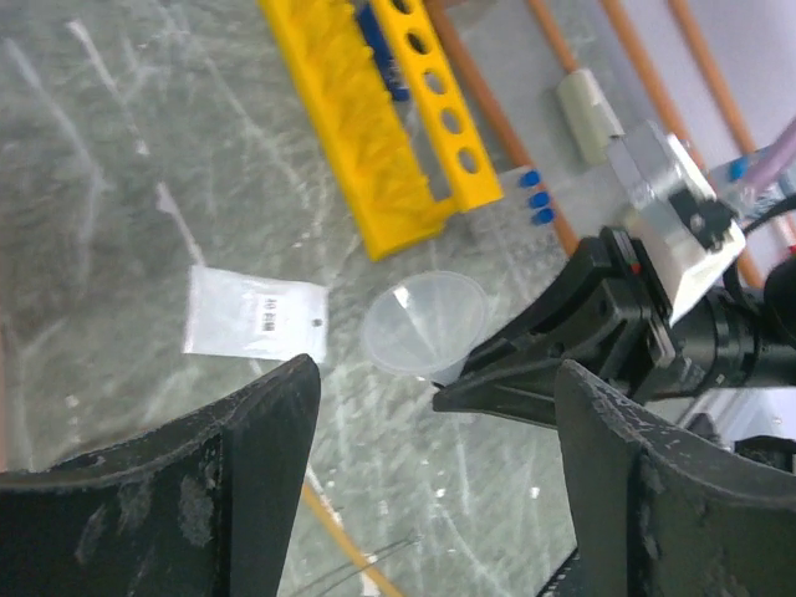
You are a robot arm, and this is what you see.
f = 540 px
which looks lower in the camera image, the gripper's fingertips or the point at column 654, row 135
In the camera image, the gripper's fingertips appear lower than the point at column 654, row 135.
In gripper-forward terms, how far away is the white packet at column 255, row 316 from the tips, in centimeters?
About 14.4 cm, forward only.
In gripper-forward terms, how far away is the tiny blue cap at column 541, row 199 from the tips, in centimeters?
About 27.6 cm, forward only.
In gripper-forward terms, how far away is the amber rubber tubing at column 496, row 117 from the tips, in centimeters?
About 39.8 cm, forward only.
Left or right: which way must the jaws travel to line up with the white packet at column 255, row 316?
Easy: left.
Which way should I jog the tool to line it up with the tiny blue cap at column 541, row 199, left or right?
It's right for the tiny blue cap at column 541, row 199.
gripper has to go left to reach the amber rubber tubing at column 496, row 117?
No.
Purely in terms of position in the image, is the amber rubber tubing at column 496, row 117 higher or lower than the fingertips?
The amber rubber tubing at column 496, row 117 is higher in the image.
